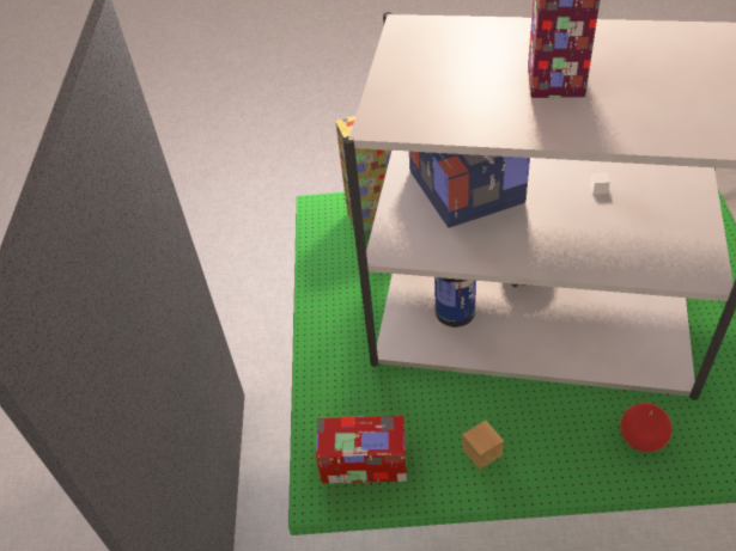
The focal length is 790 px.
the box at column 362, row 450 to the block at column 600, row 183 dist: 52.3 cm
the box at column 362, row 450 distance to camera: 111.0 cm
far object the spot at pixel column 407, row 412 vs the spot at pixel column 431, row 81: the spot at pixel column 407, row 412
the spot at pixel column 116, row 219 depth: 122.0 cm
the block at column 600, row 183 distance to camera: 117.6 cm
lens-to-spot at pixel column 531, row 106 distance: 98.2 cm
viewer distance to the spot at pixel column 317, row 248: 149.4 cm
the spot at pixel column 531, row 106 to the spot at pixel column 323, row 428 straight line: 52.8 cm
